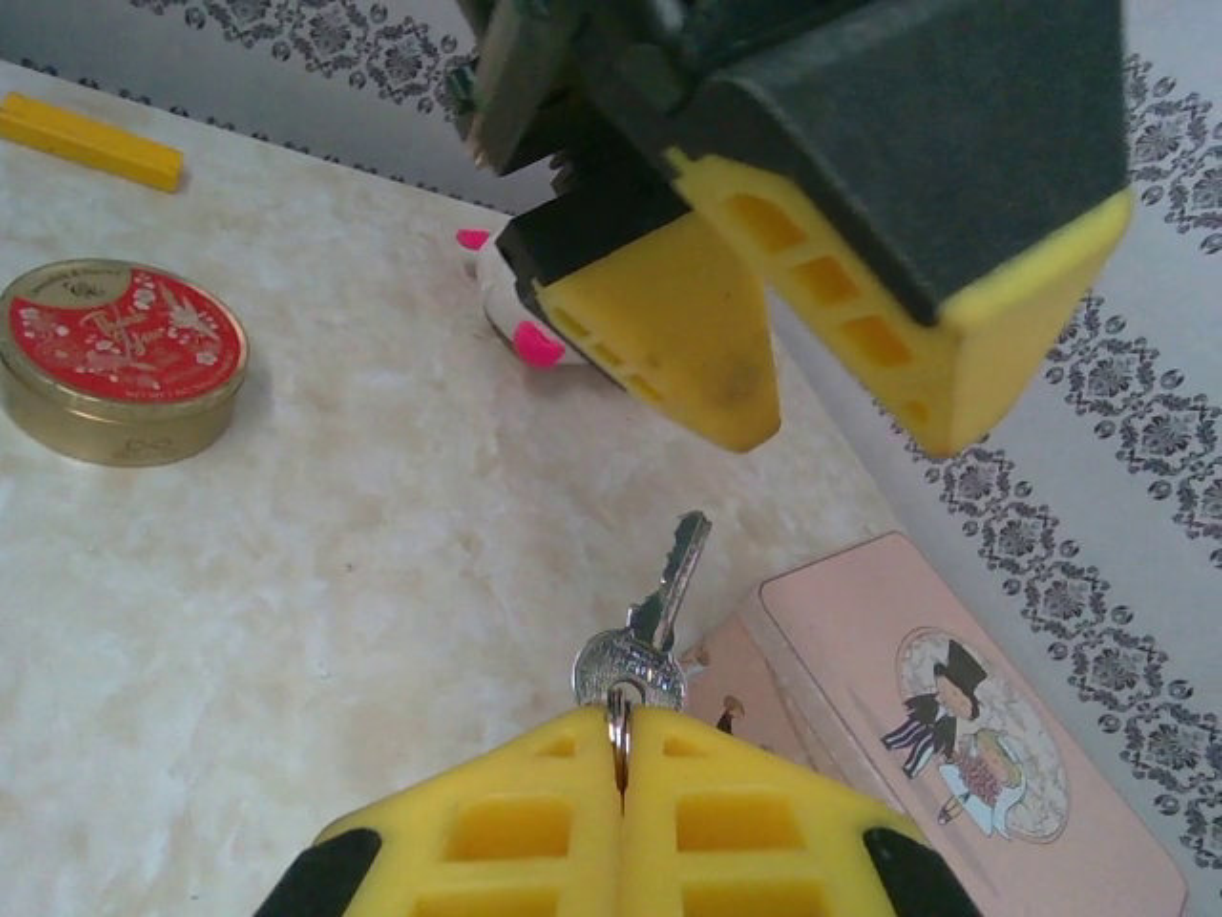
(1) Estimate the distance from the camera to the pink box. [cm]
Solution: 37.8
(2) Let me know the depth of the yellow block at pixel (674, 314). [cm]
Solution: 17.5
